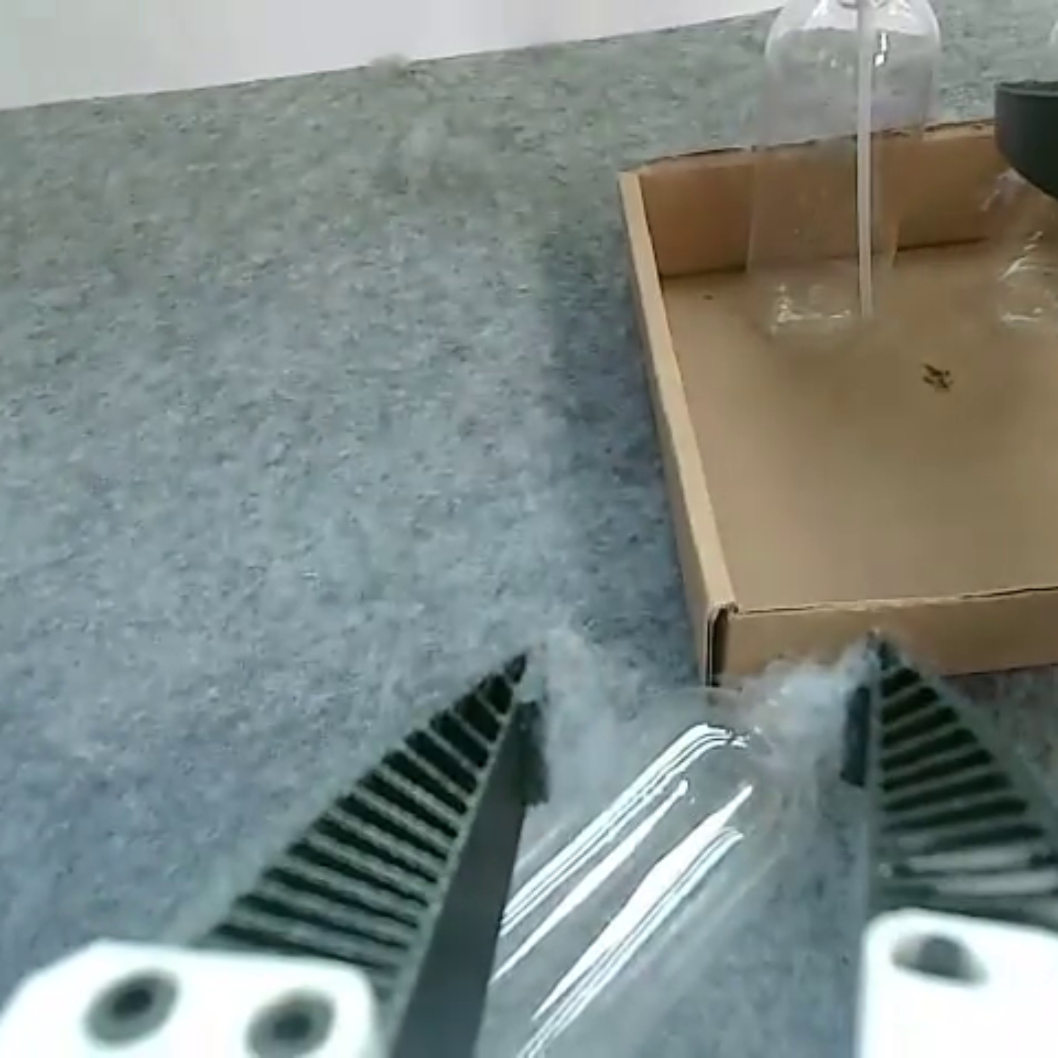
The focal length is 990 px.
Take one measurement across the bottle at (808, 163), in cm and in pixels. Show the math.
Physical size: about 3.7 cm
Endpoints: (754, 157), (889, 174)
Apparent size = sqrt((889 - 754)^2 + (174 - 157)^2) = 136 px
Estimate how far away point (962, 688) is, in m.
0.233
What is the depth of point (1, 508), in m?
0.282
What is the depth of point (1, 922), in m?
0.214
